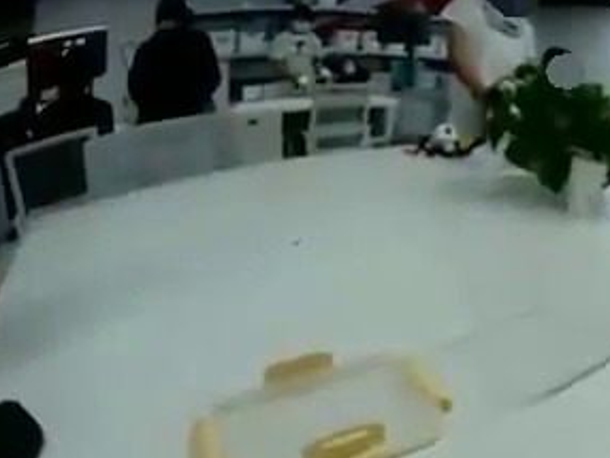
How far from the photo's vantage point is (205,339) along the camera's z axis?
0.461 metres

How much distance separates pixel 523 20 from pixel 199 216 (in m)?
1.567

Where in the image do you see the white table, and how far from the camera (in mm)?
(393, 275), 555 mm

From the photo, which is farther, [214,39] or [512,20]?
[214,39]

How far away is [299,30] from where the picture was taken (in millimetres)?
4458

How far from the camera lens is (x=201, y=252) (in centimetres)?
68.2

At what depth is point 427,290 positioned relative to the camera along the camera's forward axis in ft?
1.686

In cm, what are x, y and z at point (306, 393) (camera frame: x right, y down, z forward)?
(-0.2, 13.6, 36.5)

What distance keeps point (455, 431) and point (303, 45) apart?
4501 mm

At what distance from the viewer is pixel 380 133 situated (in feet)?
10.402

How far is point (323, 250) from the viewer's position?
2.121ft

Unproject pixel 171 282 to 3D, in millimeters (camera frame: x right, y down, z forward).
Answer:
(-183, 62, 597)

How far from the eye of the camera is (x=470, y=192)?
0.897m

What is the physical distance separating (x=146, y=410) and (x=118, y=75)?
14.432ft

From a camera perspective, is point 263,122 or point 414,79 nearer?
point 263,122

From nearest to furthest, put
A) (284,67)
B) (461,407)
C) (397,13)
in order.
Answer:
(461,407) → (397,13) → (284,67)

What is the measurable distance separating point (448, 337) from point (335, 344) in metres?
0.113

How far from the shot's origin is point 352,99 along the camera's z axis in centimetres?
308.9
